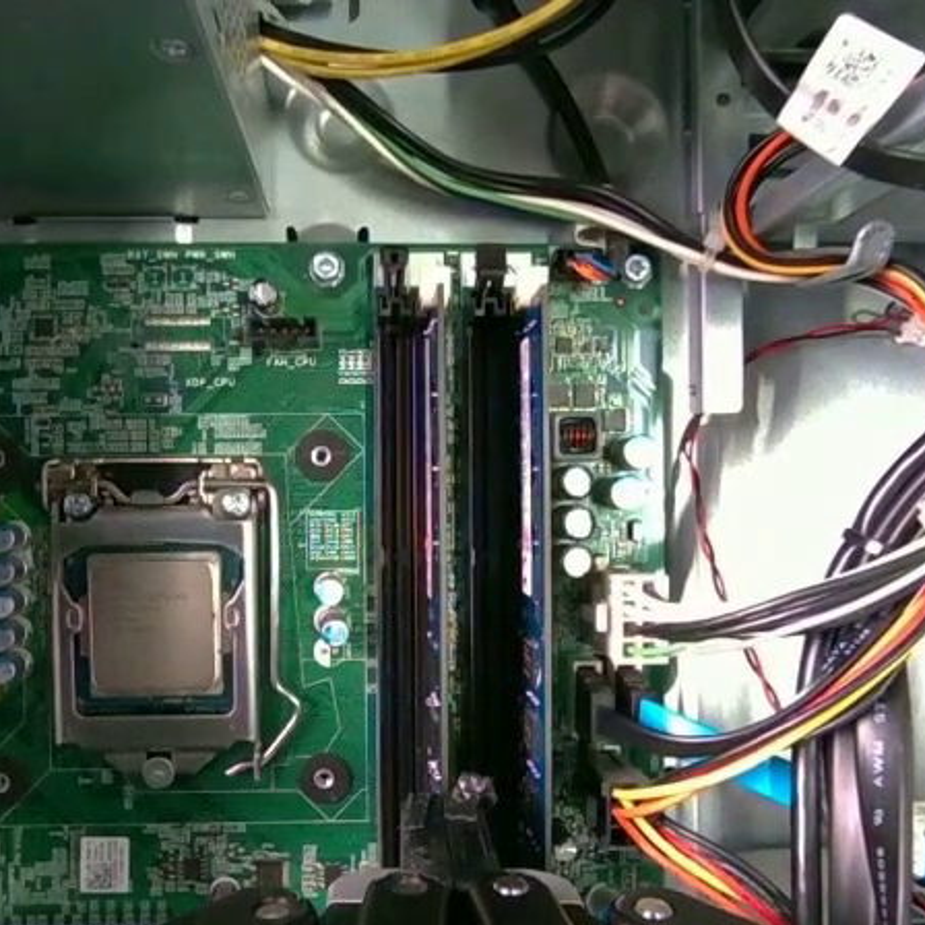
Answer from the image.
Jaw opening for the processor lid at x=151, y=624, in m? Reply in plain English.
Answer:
A gripper closing on the processor lid at x=151, y=624 needs an opening of about 0.030 m.
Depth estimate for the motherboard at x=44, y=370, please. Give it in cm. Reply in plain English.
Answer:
Along the camera's viewing axis, the motherboard at x=44, y=370 is 18.9 cm out.
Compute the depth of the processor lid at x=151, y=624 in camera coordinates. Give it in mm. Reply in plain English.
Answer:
The processor lid at x=151, y=624 sits 184 mm from the camera.
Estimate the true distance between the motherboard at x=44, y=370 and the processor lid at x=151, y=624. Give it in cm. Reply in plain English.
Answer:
The distance of the motherboard at x=44, y=370 from the processor lid at x=151, y=624 is about 6.4 cm.
